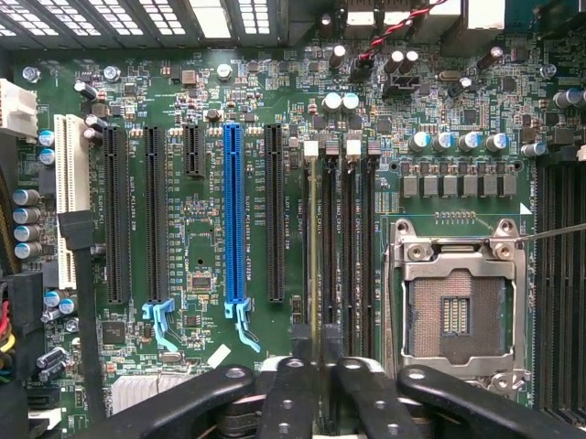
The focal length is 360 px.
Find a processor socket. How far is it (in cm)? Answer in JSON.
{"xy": [462, 283], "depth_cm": 19.1}
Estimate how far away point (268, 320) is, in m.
0.194
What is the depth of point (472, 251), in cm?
19.0
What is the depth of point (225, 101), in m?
0.190
